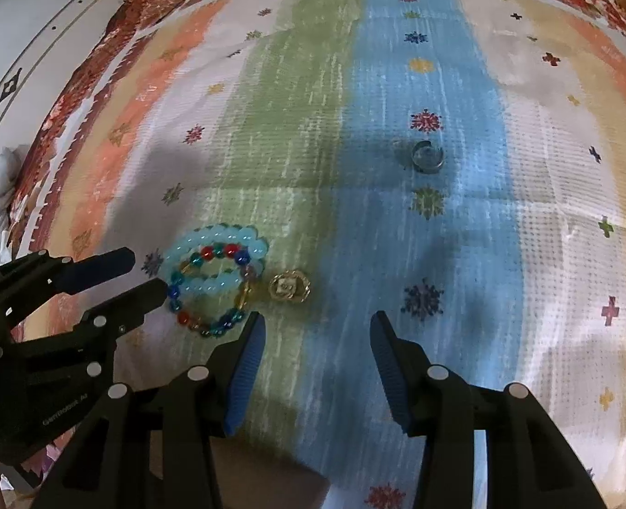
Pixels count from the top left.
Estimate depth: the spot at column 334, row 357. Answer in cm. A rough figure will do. 14 cm
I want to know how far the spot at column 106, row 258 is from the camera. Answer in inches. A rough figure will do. 6 in
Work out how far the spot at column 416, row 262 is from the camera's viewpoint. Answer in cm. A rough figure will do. 15 cm
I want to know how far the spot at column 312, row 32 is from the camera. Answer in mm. 228 mm
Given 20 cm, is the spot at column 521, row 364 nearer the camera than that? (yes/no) yes
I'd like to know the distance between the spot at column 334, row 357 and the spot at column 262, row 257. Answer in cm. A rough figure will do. 7 cm
